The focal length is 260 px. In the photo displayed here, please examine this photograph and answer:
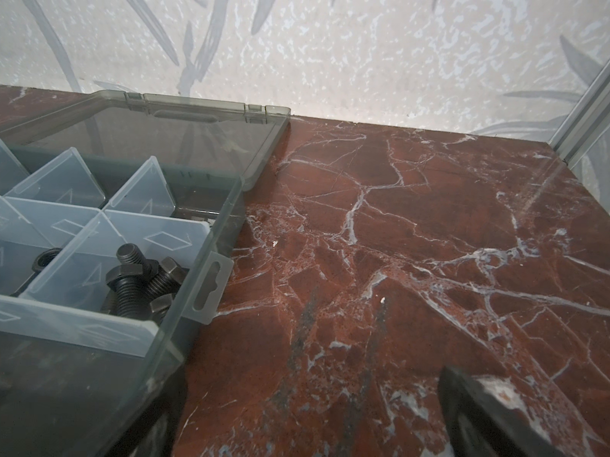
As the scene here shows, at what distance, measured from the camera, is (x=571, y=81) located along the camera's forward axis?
1.123 ft

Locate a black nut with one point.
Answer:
(45, 259)

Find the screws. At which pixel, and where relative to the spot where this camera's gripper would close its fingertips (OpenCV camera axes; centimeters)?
(138, 277), offset (-11.3, -2.0, 8.2)

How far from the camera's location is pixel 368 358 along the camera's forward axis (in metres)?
0.172

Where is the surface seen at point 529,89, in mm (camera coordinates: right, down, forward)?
(315, -182, 357)

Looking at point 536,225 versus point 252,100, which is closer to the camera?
point 536,225

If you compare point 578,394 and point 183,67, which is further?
point 183,67

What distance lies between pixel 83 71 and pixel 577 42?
2.387 feet

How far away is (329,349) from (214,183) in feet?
0.518

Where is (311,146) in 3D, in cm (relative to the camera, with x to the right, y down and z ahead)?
(0.9, -10.1, 34.2)

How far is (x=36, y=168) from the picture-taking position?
24.7 centimetres

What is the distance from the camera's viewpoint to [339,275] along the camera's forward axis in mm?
213

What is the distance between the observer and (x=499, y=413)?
2.59 inches

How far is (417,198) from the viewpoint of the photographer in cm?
28.0

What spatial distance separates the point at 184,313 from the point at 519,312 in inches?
9.46

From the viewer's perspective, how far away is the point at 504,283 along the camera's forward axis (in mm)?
214

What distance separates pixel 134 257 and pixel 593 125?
1.813 feet

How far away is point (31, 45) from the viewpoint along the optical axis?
432mm

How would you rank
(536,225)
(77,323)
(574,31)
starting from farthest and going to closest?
1. (574,31)
2. (536,225)
3. (77,323)
